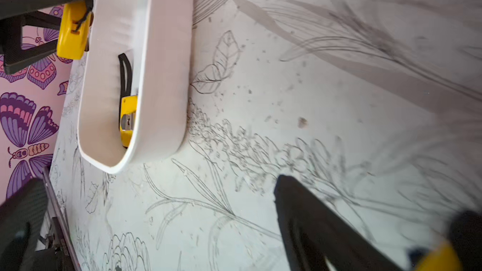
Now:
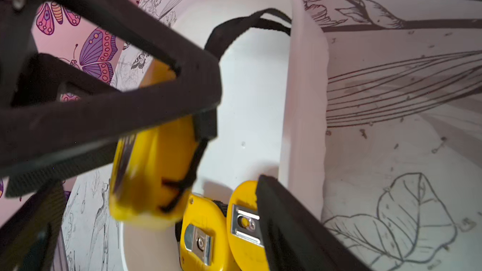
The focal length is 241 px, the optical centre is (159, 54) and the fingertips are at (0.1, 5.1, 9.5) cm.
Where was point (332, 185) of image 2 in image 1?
[196, 57]
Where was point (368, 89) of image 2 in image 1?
out of view
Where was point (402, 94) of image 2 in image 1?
out of view
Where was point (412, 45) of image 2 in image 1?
out of view
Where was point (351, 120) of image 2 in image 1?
[205, 14]
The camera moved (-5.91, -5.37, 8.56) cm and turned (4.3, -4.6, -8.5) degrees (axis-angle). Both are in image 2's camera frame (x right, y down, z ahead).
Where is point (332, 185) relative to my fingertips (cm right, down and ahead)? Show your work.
Match in image 1: (196, 57)
Lens distortion: small
With the camera's turn undone = (196, 57) rotated by (-4.3, 4.6, 8.5) degrees = (214, 82)
Shift in x = 214 - 332 = -118 px
Pixels from centre = 214 - 159 = 55 px
Depth = (focal length * move right - pixels from centre * move ahead) / shift = (241 * (-5.91) - 55 * 8.56) / (-118) = (-1424.31 - 470.8) / (-118) = -1895.11 / (-118) = 16.1 cm
Right of the camera ~ 11.6 cm
Down from the camera ~ 8.2 cm
From the fingertips = (right, down, depth) - fingertips = (11.6, 8.2, 16.1) - (0.1, 5.1, 9.5) = (11.5, 3.1, 6.6) cm
Would closing now pinch that exact spot? no
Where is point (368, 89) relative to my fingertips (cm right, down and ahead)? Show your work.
Match in image 1: out of view, so can't triangulate
Estimated depth ~ 16.2 cm
Right of the camera ~ 14.1 cm
Down from the camera ~ 2.2 cm
From the fingertips = (right, down, depth) - fingertips = (14.1, 2.2, 16.2) - (0.1, 5.1, 9.5) = (14.0, -2.9, 6.7) cm
Would closing now pinch that exact spot? no
